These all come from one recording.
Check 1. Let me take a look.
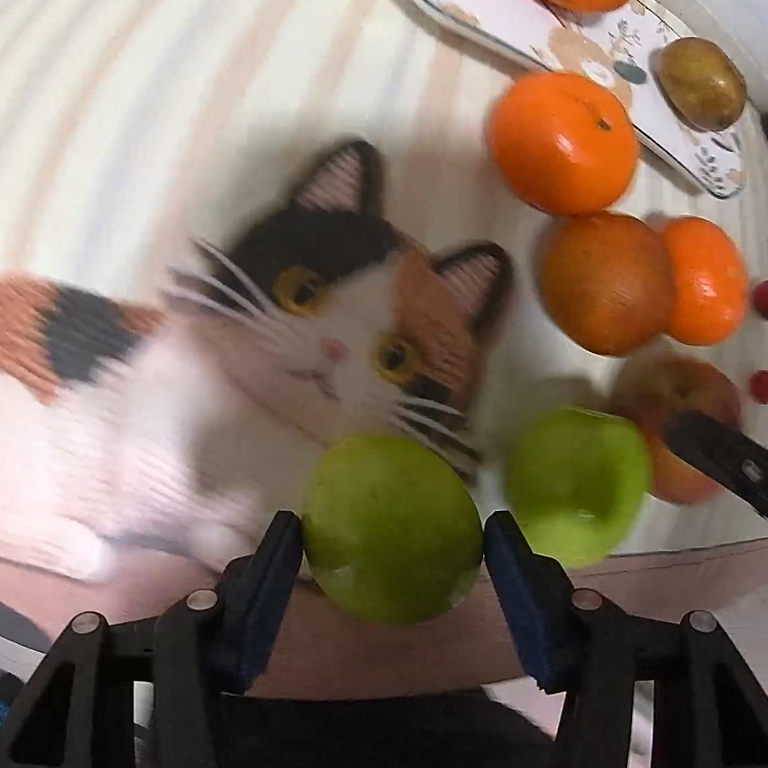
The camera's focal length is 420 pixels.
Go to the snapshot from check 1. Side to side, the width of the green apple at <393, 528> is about 4.9 cm.
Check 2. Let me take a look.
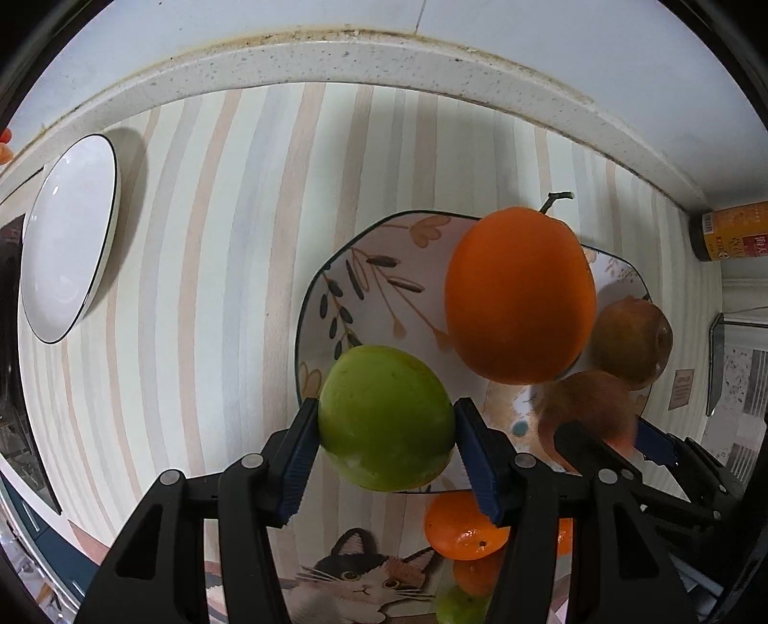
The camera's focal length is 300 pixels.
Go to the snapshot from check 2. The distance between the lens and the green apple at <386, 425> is 9.1 cm.
